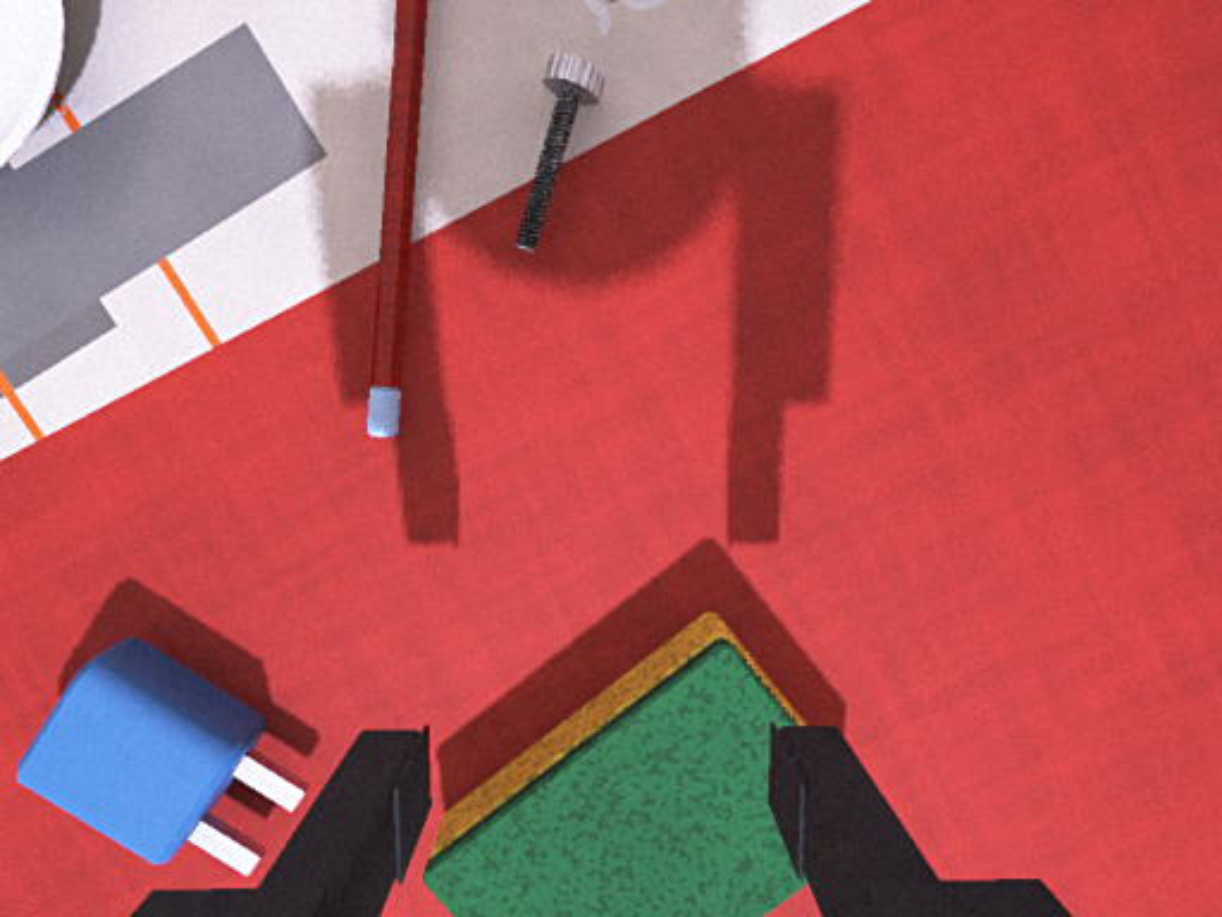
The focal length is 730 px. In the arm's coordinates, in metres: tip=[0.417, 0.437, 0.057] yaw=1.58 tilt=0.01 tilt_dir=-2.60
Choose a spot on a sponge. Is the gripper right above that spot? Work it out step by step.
Sponge: pixel (633, 801)
Spot straight below the gripper: (601, 663)
Offset right in the image ≈ 0.008 m
Offset up in the image ≈ -0.024 m
Image right, in the arm's axes = (cos(yaw), sin(yaw)) = (cos(1.58), sin(1.58)) = (-0.009, 1.000)
Image up, in the arm's axes = (-sin(yaw), cos(yaw)) = (-1.000, -0.009)
Move = offset right · image right + offset up · image up = 0.008 · (-0.009, 1.000) + (-0.024) · (-1.000, -0.009) = (0.024, 0.008) m
New position = tip + move = (0.417, 0.437) + (0.024, 0.008) = (0.441, 0.445) m
Length of the move = √(0.024² + 0.008²) = 0.025 m
Lined up (within 0.02 m)? 0.025 ≥ 0.02, so no
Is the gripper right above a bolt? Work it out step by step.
Bolt: pixel (574, 94)
Spot straight below the gripper: (601, 663)
Offset right in the image ≈ -0.006 m
Offset up in the image ≈ 0.147 m
Image right, in the arm's axes = (cos(yaw), sin(yaw)) = (cos(1.58), sin(1.58)) = (-0.009, 1.000)
Image up, in the arm's axes = (-sin(yaw), cos(yaw)) = (-1.000, -0.009)
Move = offset right · image right + offset up · image up = -0.006 · (-0.009, 1.000) + 0.147 · (-1.000, -0.009) = (-0.147, -0.007) m
New position = tip + move = (0.417, 0.437) + (-0.147, -0.007) = (0.270, 0.430) m
Length of the move = √((-0.147)² + (-0.007)²) = 0.147 m
Lined up (within 0.02 m)? 0.147 ≥ 0.02, so no
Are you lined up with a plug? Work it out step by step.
Plug: pixel (153, 755)
Spot straight below the gripper: (601, 663)
Offset right in the image ≈ -0.110 m
Offset up in the image ≈ -0.013 m
Image right, in the arm's axes = (cos(yaw), sin(yaw)) = (cos(1.58), sin(1.58)) = (-0.009, 1.000)
Image up, in the arm's axes = (-sin(yaw), cos(yaw)) = (-1.000, -0.009)
Move = offset right · image right + offset up · image up = -0.110 · (-0.009, 1.000) + (-0.013) · (-1.000, -0.009) = (0.014, -0.110) m
New position = tip + move = (0.417, 0.437) + (0.014, -0.110) = (0.431, 0.327) m
Length of the move = √(0.014² + (-0.110)²) = 0.111 m
Lined up (within 0.02 m)? 0.111 ≥ 0.02, so no
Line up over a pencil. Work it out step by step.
Pencil: pixel (397, 216)
Spot straight below the gripper: (601, 663)
Offset right in the image ≈ -0.050 m
Offset up in the image ≈ 0.119 m
Image right, in the arm's axes = (cos(yaw), sin(yaw)) = (cos(1.58), sin(1.58)) = (-0.009, 1.000)
Image up, in the arm's axes = (-sin(yaw), cos(yaw)) = (-1.000, -0.009)
Move = offset right · image right + offset up · image up = -0.050 · (-0.009, 1.000) + 0.119 · (-1.000, -0.009) = (-0.119, -0.051) m
New position = tip + move = (0.417, 0.437) + (-0.119, -0.051) = (0.298, 0.386) m
Length of the move = √((-0.119)² + (-0.051)²) = 0.129 m
Lined up already (within 0.02 m)? 0.129 ≥ 0.02, so no
